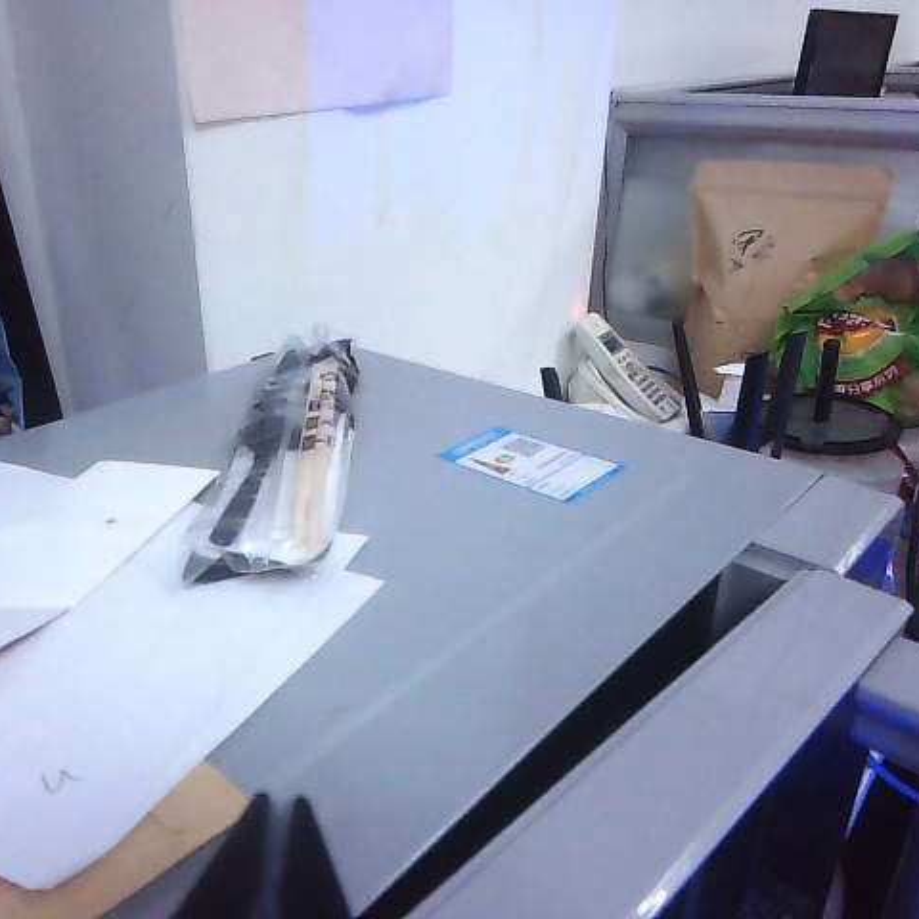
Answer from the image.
Give me the range from the camera to the wrapped chopstick pack.
(1) 0.334m
(2) 0.614m
(1)
Is the gripper pointing at the wrapped chopstick pack tightly enough, meaning within 0.038m?
(1) Yes
(2) No
(2)
